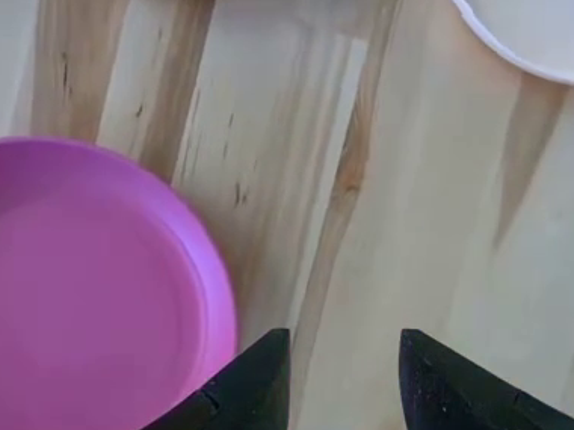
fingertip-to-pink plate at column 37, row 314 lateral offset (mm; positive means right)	-158
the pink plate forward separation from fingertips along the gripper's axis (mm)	144
